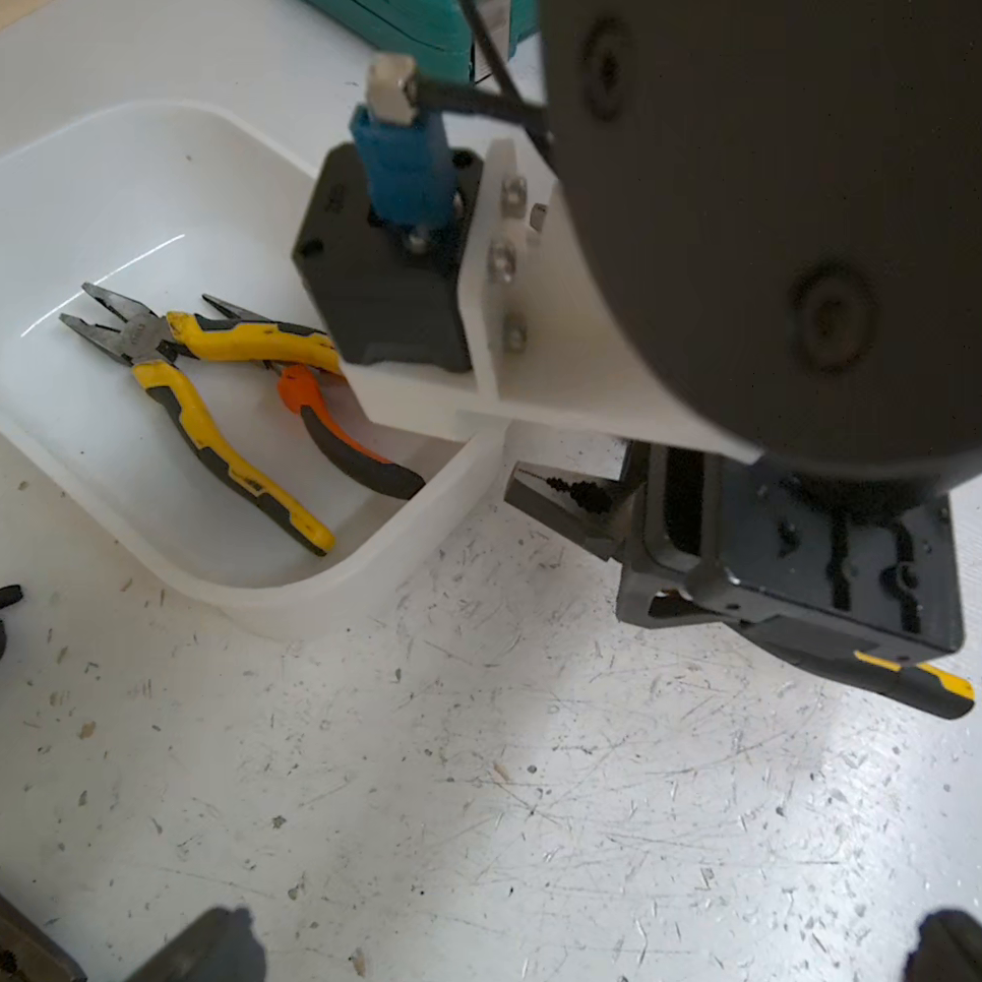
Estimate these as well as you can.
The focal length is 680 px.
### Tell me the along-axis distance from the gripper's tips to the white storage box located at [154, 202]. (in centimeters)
Around 32.3 centimeters

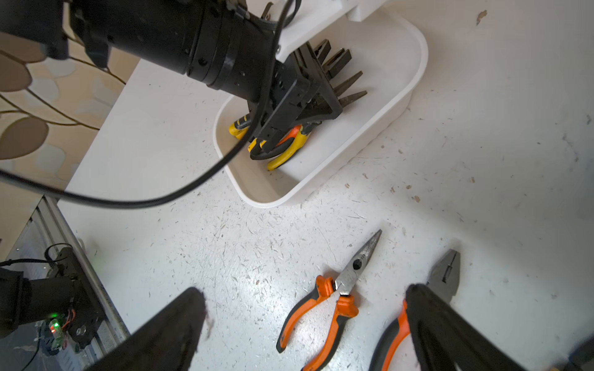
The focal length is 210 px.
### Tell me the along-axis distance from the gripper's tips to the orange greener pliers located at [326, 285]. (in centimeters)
Around 9.0 centimeters

